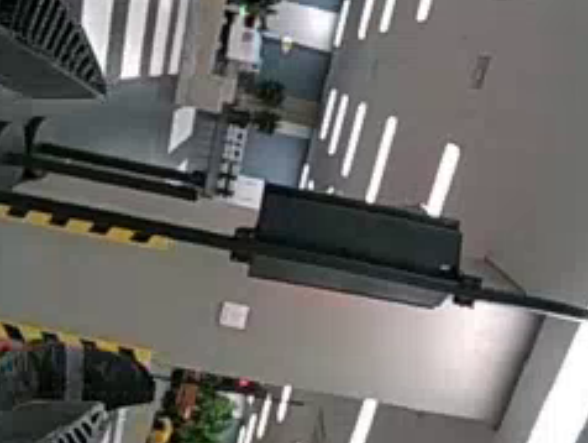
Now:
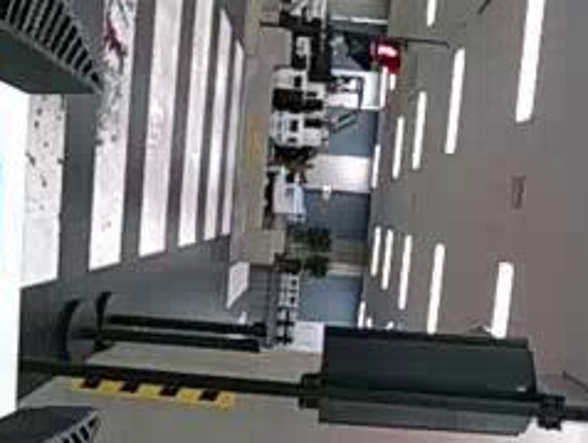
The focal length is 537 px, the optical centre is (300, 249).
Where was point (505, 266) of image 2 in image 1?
[451, 147]
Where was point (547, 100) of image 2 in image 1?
out of view
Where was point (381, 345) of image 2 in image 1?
[319, 209]
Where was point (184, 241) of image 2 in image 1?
[126, 74]
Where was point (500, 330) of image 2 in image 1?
[435, 209]
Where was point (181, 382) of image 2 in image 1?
[113, 221]
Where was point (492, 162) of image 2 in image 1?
[462, 37]
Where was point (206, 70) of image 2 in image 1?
out of view
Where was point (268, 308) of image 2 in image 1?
[210, 158]
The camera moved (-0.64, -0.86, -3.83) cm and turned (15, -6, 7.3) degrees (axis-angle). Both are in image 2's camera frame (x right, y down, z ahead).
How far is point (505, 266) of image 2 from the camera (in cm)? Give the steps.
Match in image 1: (451, 147)
Lens distortion: small
Corrected for the turn = (451, 147) rotated by (-15, 6, -7.3) degrees = (505, 265)
Disparity in y = 265 − 266 = -1 px, too small to triangulate
Estimated depth ≈ 423.1 cm
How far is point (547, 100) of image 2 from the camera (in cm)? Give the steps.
Match in image 1: out of view, so can't triangulate
Estimated depth ≈ 369.6 cm
